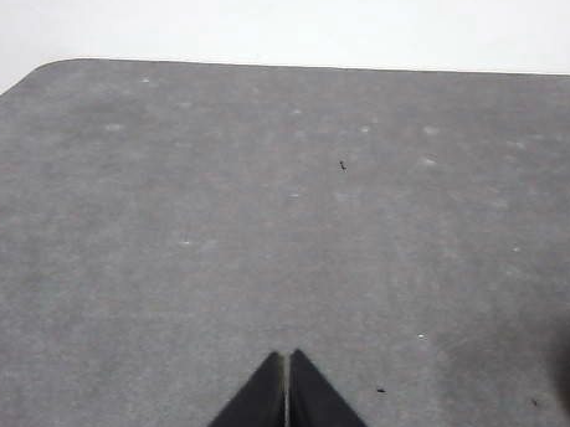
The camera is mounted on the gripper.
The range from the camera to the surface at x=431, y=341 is 30.0 centimeters.
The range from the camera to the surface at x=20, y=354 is 28.3 centimeters.
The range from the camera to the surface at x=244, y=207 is 41.3 centimeters.
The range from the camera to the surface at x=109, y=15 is 67.6 centimeters.
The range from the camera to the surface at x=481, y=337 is 30.5 centimeters.
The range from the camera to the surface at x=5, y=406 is 25.5 centimeters.
